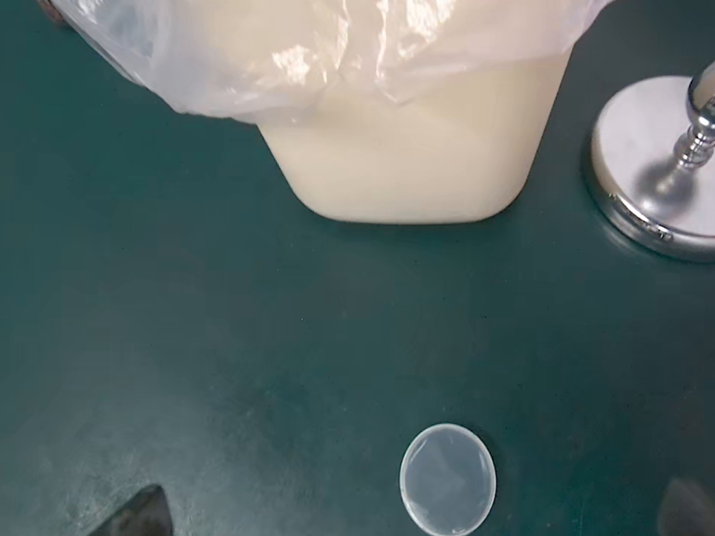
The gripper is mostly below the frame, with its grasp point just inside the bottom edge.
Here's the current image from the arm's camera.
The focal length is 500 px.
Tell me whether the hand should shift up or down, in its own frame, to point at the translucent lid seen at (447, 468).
It's down in the gripper's frame.

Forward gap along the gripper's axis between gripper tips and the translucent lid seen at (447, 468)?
14.6cm or so.

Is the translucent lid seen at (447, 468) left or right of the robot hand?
From what I can see, right.

